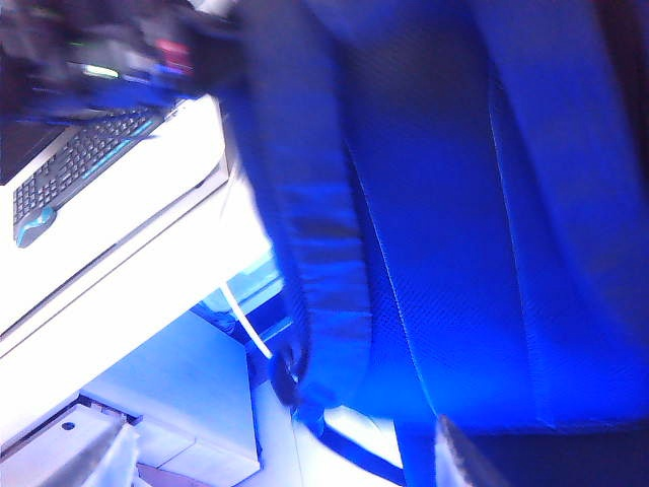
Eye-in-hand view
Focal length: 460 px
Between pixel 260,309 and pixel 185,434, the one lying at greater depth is pixel 260,309.
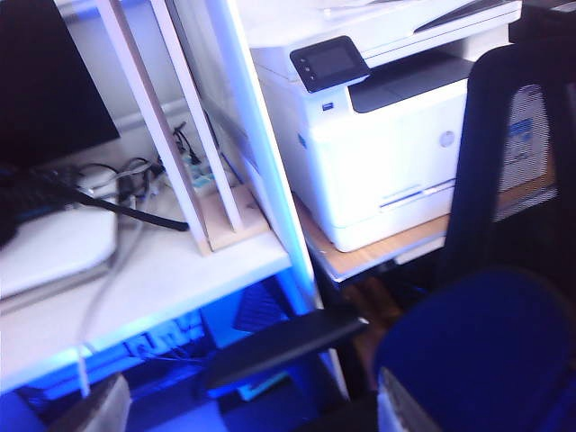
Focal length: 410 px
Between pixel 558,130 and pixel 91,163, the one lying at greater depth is pixel 91,163.
